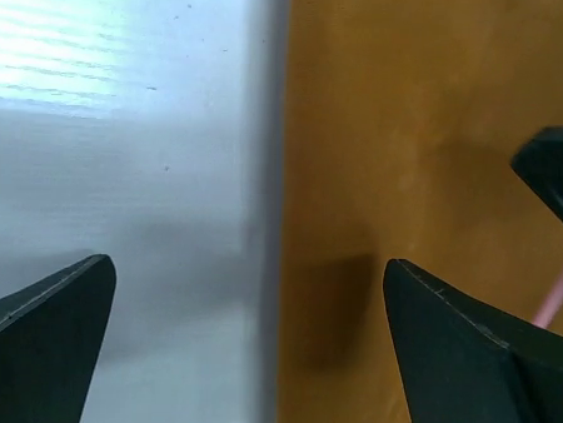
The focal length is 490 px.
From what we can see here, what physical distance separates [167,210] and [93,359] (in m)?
0.06

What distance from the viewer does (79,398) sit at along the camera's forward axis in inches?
4.90

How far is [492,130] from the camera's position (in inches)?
7.77

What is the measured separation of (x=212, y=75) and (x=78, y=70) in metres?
0.04

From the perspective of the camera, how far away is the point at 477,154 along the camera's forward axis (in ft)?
0.65

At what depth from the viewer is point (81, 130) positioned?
0.489 ft

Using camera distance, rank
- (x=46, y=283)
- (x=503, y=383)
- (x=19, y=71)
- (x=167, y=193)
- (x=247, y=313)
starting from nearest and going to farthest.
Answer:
(x=503, y=383), (x=46, y=283), (x=19, y=71), (x=167, y=193), (x=247, y=313)

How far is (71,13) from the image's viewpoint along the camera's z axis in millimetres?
143

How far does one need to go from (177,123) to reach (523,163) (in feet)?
0.35

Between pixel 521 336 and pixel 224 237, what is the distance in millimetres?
113

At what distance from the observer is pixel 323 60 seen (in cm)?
14.8

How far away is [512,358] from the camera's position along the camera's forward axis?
7.5 cm

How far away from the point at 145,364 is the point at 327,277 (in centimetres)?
7.2

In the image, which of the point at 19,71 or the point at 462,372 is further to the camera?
the point at 19,71

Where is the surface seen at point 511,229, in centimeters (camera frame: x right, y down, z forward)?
(10.2, 0.8, 22.0)

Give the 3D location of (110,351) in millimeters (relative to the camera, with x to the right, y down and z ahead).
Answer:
(-58, 48, 165)

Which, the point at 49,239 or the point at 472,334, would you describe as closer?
the point at 472,334

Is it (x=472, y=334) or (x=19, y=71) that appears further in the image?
(x=19, y=71)

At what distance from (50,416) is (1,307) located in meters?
0.03

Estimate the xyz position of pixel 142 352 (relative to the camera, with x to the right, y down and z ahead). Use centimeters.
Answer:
(-4.9, 5.0, 17.0)

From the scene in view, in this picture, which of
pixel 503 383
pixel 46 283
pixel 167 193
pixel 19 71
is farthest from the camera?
pixel 167 193

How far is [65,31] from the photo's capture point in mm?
142

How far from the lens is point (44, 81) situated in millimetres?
142
